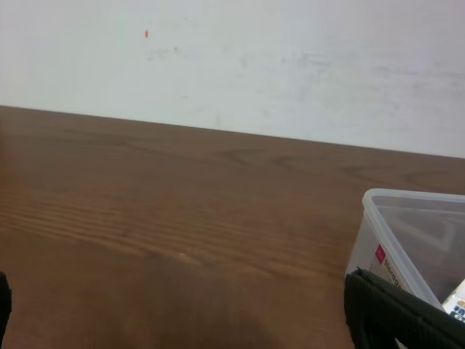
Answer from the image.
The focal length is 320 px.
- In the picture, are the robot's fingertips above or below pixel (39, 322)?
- above
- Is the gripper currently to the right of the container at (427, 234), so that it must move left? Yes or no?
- no
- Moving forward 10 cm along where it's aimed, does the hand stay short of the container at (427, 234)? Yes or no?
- yes
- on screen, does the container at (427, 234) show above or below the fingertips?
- above
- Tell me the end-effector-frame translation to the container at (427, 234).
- right 22.6 cm, down 10.8 cm, forward 17.0 cm
